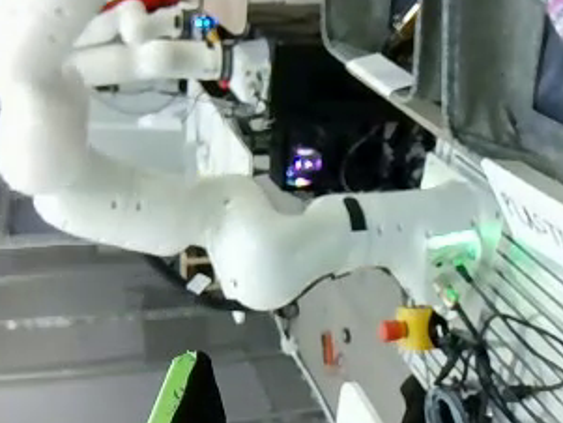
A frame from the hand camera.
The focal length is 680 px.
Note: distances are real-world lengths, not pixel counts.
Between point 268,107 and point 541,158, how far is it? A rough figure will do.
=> around 60 inches
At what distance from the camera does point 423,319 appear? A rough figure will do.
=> around 44 inches
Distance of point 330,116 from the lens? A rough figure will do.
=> around 90 inches
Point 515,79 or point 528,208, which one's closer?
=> point 528,208
